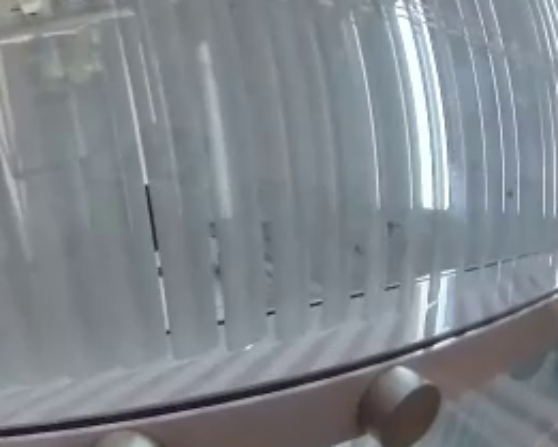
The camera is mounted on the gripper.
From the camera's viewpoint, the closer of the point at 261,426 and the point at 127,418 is the point at 127,418.
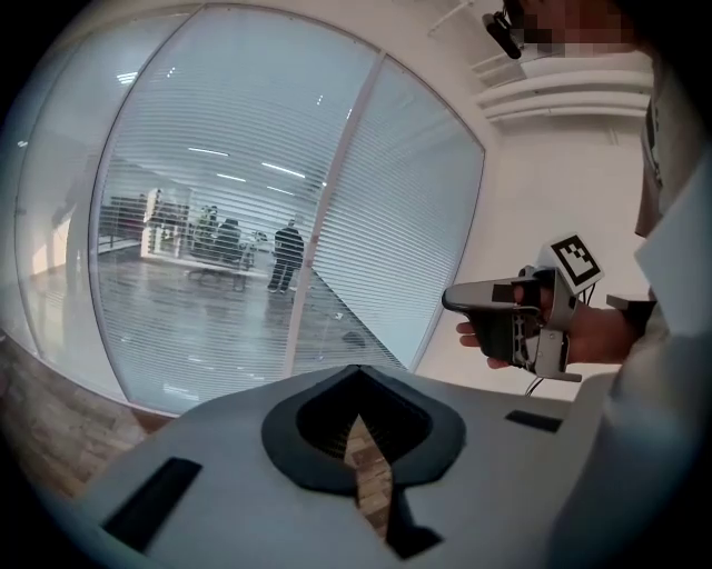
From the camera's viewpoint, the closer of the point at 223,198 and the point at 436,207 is the point at 223,198.
